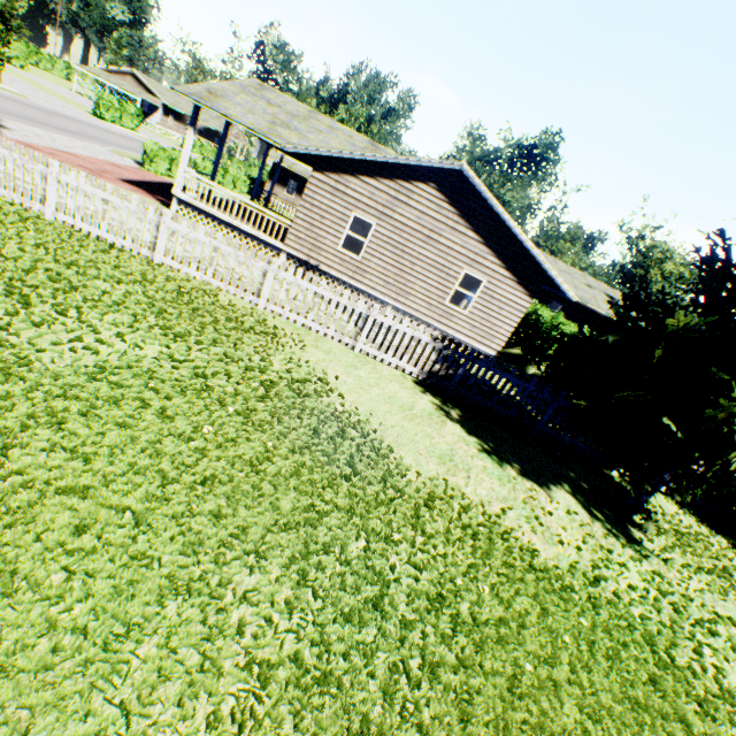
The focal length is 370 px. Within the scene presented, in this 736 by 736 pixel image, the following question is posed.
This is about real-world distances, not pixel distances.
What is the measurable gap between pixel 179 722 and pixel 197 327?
17.6 ft

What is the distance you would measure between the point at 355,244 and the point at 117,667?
24633mm

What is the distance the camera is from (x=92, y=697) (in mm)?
2018

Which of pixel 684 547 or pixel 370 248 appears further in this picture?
pixel 370 248

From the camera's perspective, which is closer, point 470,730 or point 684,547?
point 470,730

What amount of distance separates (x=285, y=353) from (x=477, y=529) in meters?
4.31

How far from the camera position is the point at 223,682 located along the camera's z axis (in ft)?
7.68

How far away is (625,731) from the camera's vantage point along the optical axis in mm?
3293

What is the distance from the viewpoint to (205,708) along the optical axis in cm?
219

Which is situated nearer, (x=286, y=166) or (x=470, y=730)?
(x=470, y=730)

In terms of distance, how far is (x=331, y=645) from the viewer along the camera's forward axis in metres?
2.86

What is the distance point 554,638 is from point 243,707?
3.21 m

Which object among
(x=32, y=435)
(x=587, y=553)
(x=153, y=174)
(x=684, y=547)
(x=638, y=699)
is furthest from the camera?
(x=153, y=174)

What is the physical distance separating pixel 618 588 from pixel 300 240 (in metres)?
14.6

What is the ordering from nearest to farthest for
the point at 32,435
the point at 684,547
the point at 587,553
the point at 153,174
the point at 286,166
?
the point at 32,435, the point at 587,553, the point at 684,547, the point at 153,174, the point at 286,166

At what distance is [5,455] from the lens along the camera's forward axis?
297cm

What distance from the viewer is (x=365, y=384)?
736 centimetres

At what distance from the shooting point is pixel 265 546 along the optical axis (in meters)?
3.26

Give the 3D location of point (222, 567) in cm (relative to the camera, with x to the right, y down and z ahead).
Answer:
(-117, 160, 296)

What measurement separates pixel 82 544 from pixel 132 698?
1079mm

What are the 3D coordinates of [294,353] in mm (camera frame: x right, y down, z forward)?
(-1401, -276, 7062)

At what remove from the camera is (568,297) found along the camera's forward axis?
567 inches

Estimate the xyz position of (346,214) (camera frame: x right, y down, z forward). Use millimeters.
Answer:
(-851, -6144, 14727)
